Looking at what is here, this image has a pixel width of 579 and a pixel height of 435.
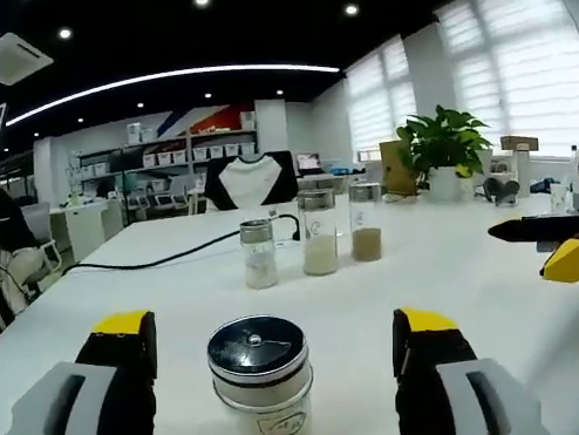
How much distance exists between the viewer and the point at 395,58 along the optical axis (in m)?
2.622

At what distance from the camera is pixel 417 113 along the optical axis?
100.67 inches

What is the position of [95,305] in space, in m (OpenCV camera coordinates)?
(-0.278, 0.133, 0.260)

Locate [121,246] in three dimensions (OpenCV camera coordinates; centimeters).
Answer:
(-45.8, 8.6, 56.1)

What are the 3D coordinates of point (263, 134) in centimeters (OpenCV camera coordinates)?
(-55.4, -177.3, 504.8)

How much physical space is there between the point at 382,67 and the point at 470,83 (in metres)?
1.552

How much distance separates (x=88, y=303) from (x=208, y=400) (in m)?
0.269

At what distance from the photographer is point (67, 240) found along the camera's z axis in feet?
9.385

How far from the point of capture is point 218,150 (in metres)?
4.744

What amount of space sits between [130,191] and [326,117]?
3980 mm

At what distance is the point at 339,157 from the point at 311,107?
159.7cm

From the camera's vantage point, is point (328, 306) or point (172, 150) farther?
point (172, 150)

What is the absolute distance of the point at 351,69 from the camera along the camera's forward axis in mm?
3674

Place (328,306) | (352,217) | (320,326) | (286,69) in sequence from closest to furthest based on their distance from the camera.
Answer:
(320,326), (328,306), (352,217), (286,69)

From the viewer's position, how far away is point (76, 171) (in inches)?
144.44

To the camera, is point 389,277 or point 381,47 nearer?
point 389,277

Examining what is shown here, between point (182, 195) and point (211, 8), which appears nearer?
point (211, 8)

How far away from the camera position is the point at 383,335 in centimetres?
20.4

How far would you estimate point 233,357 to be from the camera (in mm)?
85

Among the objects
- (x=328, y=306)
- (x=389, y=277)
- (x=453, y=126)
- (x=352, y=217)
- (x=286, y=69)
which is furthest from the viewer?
(x=286, y=69)

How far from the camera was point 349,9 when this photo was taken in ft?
6.292

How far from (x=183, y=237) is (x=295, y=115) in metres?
5.208

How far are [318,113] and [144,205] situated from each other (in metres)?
4.146
